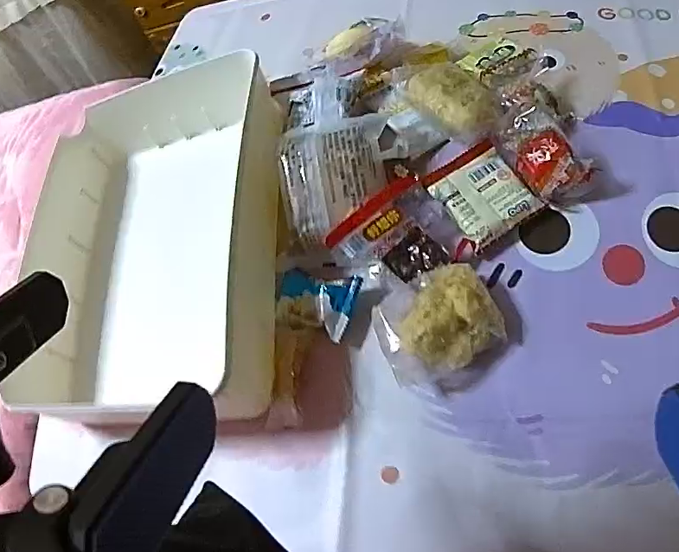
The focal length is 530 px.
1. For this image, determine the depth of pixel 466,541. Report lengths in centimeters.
31 centimeters
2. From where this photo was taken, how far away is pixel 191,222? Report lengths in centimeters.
50 centimeters
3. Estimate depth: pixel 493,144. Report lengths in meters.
0.41 meters
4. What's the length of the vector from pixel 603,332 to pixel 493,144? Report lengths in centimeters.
18 centimeters
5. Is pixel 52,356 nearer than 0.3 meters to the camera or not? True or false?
false
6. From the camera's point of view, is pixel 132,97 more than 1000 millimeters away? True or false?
false
